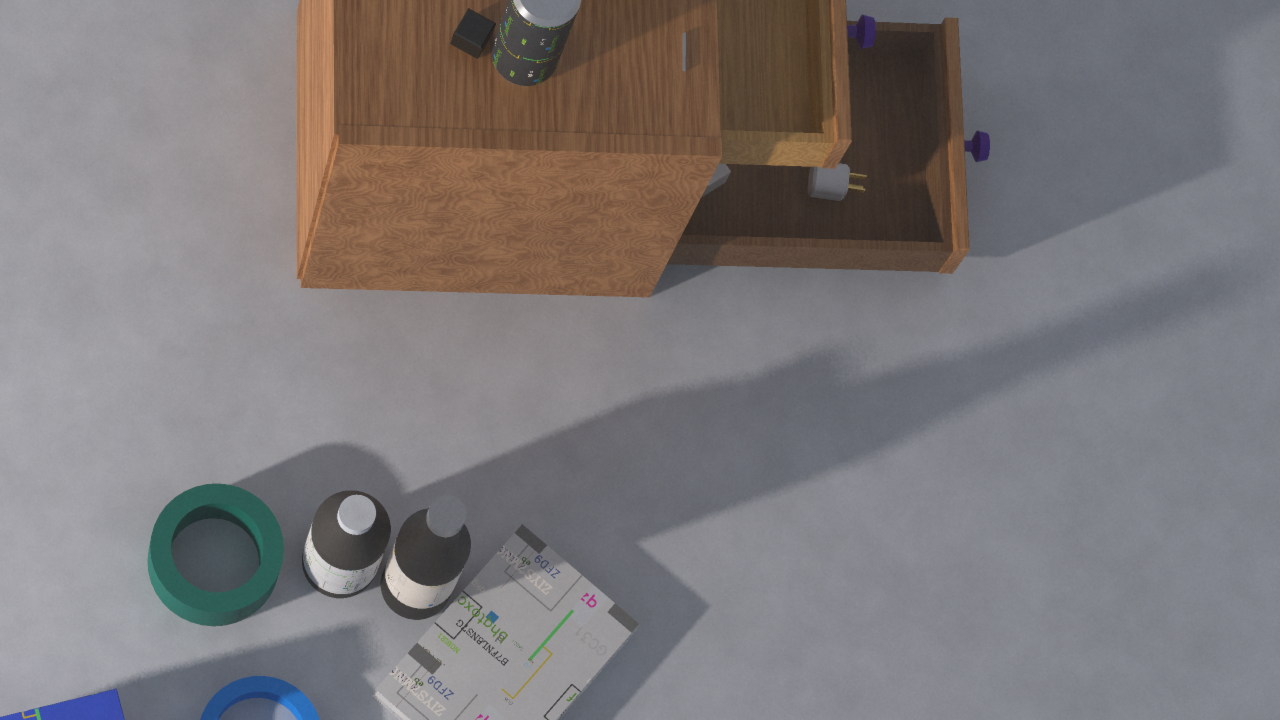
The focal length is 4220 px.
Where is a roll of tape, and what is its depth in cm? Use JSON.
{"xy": [230, 510], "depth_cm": 351.0}
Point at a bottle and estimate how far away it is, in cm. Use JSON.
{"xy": [427, 559], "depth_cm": 339.1}
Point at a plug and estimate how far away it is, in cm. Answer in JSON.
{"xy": [832, 182], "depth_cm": 366.7}
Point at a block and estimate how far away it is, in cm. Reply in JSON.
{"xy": [473, 33], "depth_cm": 329.3}
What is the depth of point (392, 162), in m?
3.32
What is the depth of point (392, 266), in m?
3.56
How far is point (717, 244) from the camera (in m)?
3.61
